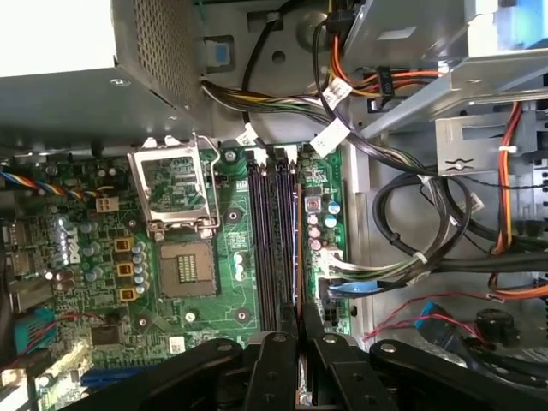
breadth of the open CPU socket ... 4 centimeters
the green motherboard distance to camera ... 25 centimeters
